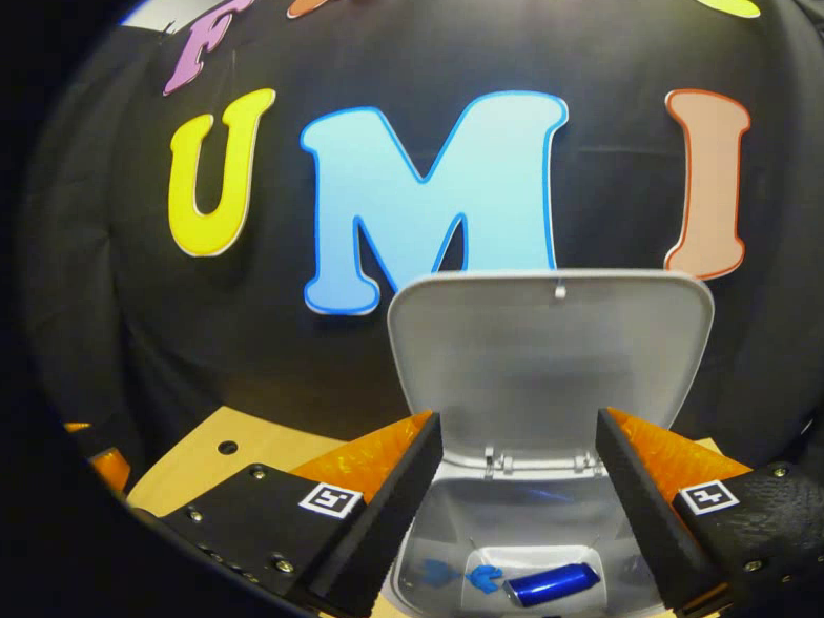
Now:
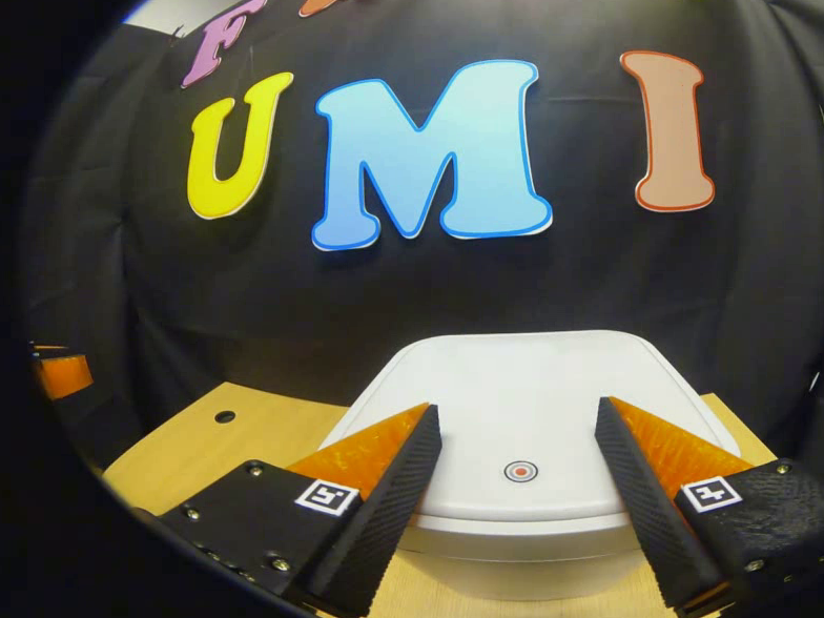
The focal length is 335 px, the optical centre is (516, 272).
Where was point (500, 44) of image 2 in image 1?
[521, 69]
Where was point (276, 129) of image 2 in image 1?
[258, 160]
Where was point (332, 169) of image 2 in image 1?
[322, 221]
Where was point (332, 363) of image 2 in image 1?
[335, 408]
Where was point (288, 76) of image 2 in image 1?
[270, 93]
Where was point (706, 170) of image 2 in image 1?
[739, 232]
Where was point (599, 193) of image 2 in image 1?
[627, 264]
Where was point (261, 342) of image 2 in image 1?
[260, 382]
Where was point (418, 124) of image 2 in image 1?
[422, 173]
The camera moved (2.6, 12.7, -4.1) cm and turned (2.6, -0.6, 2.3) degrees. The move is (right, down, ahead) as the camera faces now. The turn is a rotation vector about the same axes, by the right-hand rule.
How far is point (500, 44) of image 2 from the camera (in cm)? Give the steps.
Match in image 1: (521, 69)
Lens distortion: too large to triangulate
Estimated depth ≈ 41.2 cm
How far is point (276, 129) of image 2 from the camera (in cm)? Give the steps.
Match in image 1: (258, 160)
Lens distortion: too large to triangulate
Estimated depth ≈ 42.6 cm
